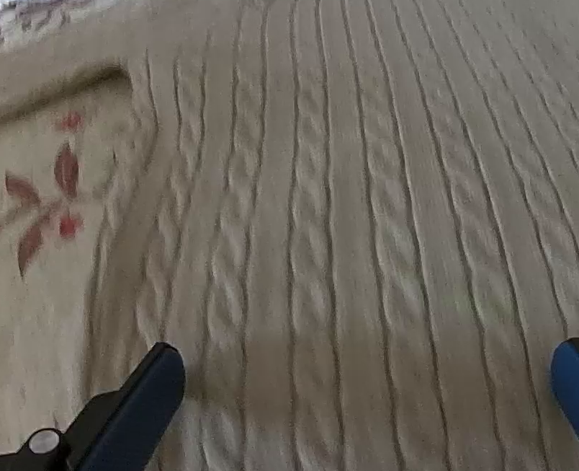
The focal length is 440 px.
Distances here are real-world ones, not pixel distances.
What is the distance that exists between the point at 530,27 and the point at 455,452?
22.5 cm

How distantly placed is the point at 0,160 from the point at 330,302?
0.204 meters

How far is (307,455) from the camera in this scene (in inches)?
3.93

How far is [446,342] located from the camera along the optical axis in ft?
0.361

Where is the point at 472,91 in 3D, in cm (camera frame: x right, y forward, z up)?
(7.7, 17.0, 6.2)

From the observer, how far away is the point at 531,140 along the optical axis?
0.150 m

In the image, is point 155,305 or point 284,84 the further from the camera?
point 284,84

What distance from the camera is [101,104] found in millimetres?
220

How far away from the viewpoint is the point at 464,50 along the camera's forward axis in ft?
0.633

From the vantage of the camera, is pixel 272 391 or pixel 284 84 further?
pixel 284 84

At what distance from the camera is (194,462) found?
0.103 m

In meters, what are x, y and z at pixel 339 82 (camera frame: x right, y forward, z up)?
(0.020, 0.184, 0.067)

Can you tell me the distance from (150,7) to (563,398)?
31.9 cm

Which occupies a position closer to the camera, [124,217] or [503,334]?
[503,334]

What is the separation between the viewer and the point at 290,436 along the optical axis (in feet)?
0.338

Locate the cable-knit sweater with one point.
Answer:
[408,198]

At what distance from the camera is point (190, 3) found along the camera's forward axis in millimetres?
265

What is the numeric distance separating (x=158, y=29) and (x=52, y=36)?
0.132 metres
